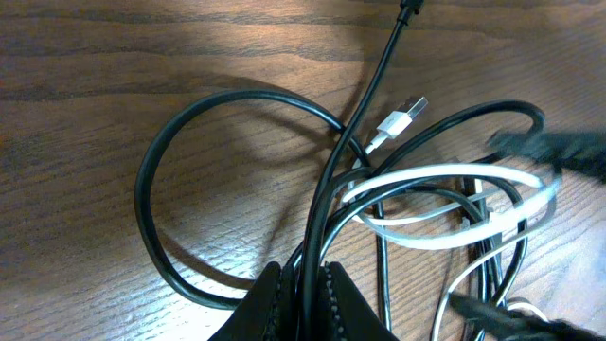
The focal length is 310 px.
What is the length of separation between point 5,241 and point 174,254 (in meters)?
0.053

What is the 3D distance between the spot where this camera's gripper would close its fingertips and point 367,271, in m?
0.080

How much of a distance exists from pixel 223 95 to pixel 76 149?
57 millimetres

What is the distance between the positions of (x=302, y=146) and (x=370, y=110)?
4.4 centimetres

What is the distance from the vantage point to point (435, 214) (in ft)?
0.587

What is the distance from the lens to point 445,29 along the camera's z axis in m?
0.184

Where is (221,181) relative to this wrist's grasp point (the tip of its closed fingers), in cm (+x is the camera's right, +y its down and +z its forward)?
(-3.4, -2.9, 3.5)

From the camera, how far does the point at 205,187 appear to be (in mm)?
127

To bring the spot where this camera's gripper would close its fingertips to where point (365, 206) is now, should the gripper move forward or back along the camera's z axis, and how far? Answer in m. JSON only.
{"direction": "forward", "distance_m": 0.025}

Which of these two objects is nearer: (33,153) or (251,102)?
(33,153)

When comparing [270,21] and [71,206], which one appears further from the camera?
[270,21]

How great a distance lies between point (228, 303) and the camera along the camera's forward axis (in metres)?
0.130

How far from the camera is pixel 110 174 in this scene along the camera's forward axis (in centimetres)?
11.3

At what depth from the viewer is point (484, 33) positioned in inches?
7.84

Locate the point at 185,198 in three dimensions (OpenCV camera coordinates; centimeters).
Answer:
(-4.8, 1.1, 12.4)

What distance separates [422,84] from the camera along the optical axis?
0.177 metres

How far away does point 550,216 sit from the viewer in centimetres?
23.7

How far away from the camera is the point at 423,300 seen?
0.599ft

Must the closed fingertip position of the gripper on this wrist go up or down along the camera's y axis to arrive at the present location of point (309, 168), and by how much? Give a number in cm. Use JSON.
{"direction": "up", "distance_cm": 3.5}

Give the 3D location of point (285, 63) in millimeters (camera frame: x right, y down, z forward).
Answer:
(-9, -49, 141)

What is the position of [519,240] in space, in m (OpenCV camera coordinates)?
(0.139, 0.045, 0.197)

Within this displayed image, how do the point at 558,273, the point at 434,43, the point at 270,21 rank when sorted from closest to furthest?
1. the point at 270,21
2. the point at 434,43
3. the point at 558,273

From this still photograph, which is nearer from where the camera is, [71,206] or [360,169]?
[71,206]

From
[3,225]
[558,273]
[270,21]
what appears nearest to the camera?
[3,225]

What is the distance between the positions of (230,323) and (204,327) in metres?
0.082

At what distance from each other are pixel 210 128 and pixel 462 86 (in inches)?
6.14

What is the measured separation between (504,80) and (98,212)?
0.246 meters
